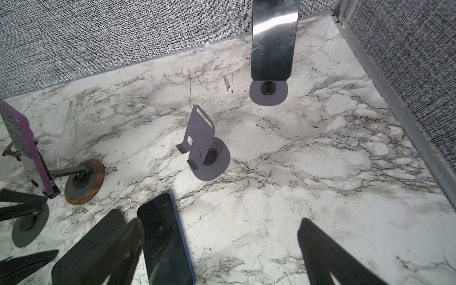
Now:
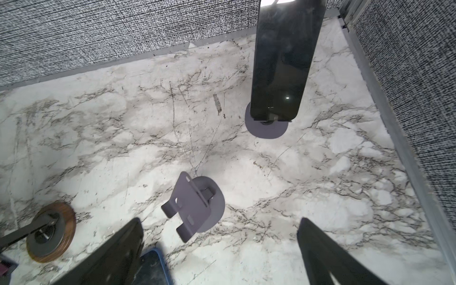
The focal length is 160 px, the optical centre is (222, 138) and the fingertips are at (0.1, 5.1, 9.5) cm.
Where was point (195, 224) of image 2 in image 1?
[202, 152]
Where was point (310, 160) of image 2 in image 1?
[308, 121]
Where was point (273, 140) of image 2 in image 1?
[274, 106]
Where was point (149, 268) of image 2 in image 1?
[162, 207]
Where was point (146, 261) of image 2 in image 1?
[159, 201]
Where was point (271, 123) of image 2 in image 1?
[272, 93]
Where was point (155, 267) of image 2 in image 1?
[166, 206]
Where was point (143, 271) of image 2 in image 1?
[156, 209]
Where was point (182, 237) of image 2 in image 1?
[191, 166]
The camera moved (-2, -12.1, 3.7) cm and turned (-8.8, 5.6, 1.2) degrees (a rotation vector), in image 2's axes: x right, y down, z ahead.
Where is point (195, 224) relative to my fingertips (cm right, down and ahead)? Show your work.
In image 1: (202, 152)
Lens distortion: small
Corrected for the turn = (202, 152) rotated by (8.8, -5.6, -1.2) degrees = (186, 128)
Parallax in y = 128 - 224 = -96 px
Pixels from centre = 128 - 138 = -10 px
Depth = (focal length · move down - pixels from centre · move ahead) / parallax = (160 · (-12.1) - (-10) · 3.7) / (-96) = (-1936 - (-37)) / (-96) = -1899 / (-96) = 19.8 cm
Right of the camera ≈ -3.3 cm
Down from the camera ≈ 9.9 cm
From the fingertips = (right, down, depth) - fingertips = (-3.3, 9.9, 19.8) - (0.1, 5.1, 9.5) = (-3.4, 4.8, 10.3) cm
Between the fingers? no
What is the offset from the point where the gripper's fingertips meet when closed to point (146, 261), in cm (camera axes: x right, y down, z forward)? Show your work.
In image 1: (159, 201)
Lens distortion: small
Corrected for the turn = (159, 201) rotated by (8.8, -5.6, -1.2) degrees = (145, 178)
Parallax in y = 178 - 261 = -83 px
Pixels from centre = 178 - 138 = 40 px
Depth = (focal length · move down - pixels from centre · move ahead) / parallax = (160 · (-12.1) - 40 · 3.7) / (-83) = (-1936 - 148) / (-83) = -2084 / (-83) = 25.1 cm
Right of the camera ≈ -11.9 cm
Down from the camera ≈ 18.0 cm
From the fingertips = (right, down, depth) - fingertips = (-11.9, 18.0, 25.1) - (0.1, 5.1, 9.5) = (-12.0, 12.9, 15.6) cm
Between the fingers? no
